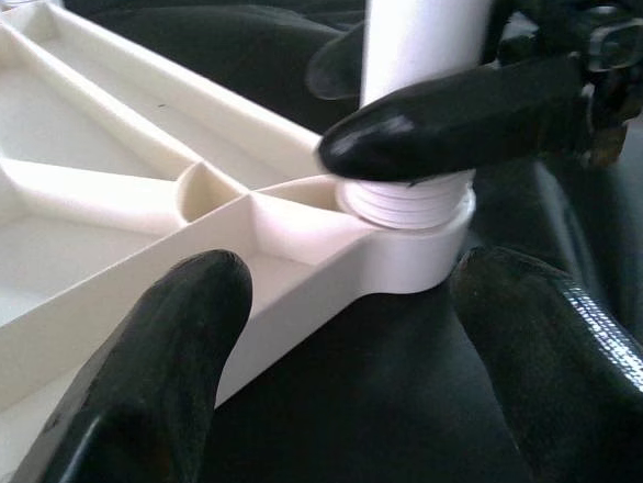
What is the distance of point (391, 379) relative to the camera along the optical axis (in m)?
0.140

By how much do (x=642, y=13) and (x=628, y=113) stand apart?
0.074 ft

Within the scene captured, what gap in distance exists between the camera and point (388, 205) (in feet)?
0.425

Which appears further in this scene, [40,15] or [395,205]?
[40,15]

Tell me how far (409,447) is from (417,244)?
0.190 ft

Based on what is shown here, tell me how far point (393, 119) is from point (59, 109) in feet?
0.740

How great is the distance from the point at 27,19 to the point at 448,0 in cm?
35.6

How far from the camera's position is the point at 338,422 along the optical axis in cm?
12.9

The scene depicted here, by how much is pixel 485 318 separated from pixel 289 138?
11.8cm

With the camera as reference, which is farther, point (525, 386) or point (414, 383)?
point (414, 383)

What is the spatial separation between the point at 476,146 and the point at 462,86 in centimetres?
1.4

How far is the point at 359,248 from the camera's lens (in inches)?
5.39

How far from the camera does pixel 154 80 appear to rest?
0.255 m

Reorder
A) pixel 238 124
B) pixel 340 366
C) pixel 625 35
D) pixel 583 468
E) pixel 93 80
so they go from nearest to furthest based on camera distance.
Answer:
pixel 583 468 < pixel 625 35 < pixel 340 366 < pixel 238 124 < pixel 93 80

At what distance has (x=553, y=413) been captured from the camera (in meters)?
0.066

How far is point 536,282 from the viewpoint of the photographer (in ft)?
0.243

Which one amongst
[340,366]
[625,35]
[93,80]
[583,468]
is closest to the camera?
[583,468]

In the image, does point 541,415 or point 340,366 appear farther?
point 340,366

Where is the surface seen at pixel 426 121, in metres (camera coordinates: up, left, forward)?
(0.027, -0.024, 0.102)

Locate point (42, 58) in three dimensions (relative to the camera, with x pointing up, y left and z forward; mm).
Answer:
(106, 163, 257)

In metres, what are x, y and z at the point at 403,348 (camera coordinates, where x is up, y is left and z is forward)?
(-0.035, -0.027, 0.149)

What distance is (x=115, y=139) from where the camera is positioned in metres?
0.220

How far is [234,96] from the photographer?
0.207 m
